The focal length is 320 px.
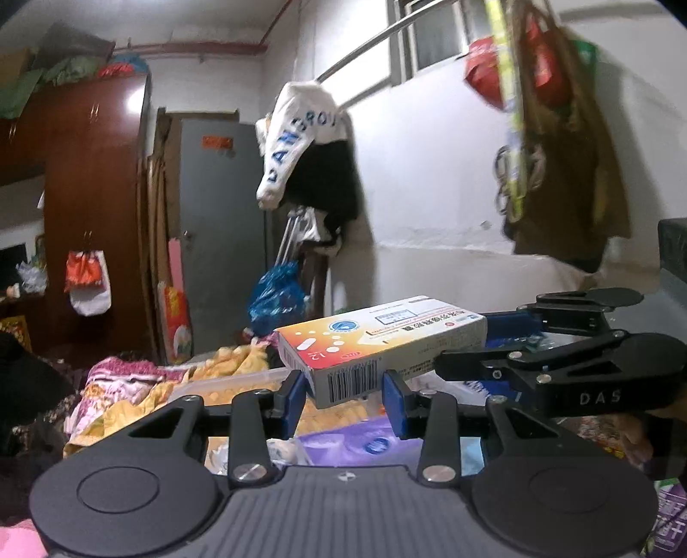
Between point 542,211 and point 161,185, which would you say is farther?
point 161,185

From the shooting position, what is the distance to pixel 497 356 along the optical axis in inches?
6.06

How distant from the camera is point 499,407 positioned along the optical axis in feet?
0.295

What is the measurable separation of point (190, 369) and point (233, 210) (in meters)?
1.717

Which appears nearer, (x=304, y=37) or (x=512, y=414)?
(x=512, y=414)

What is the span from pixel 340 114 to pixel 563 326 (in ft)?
5.197

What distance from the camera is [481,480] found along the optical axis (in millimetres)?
55

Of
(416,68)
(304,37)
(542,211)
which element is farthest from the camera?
(304,37)

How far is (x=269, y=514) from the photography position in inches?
1.95

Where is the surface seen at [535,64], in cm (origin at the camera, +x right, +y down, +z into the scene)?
(42.3, -53.2, 46.0)

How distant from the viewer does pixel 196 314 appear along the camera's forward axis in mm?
2476

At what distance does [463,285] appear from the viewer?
3.233 feet

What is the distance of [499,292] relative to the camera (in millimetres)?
869

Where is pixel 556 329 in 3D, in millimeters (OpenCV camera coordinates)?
(145, 17, 184)

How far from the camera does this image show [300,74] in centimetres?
178.9

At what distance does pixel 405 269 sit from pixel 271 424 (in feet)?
3.814

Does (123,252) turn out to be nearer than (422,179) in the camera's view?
No

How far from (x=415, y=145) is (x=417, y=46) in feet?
1.737

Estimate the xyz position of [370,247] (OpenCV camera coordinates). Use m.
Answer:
(0.116, -0.254, 1.397)

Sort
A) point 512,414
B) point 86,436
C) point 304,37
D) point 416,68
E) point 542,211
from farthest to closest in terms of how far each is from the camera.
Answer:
point 304,37, point 416,68, point 86,436, point 542,211, point 512,414

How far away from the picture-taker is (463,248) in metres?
0.966

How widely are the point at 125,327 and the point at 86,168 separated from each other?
120.8 centimetres

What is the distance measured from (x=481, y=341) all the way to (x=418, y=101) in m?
1.152
